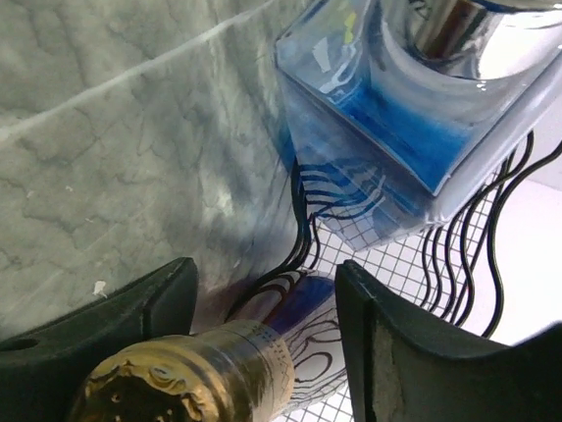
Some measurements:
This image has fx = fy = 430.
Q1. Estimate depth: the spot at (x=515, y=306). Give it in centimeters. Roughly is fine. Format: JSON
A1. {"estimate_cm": 55}

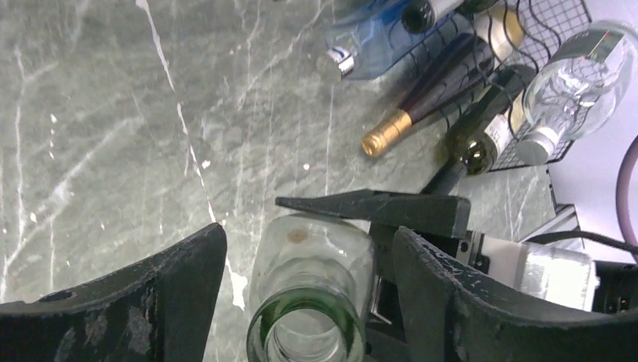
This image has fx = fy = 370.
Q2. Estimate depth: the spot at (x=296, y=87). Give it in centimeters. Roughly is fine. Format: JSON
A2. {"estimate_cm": 42}

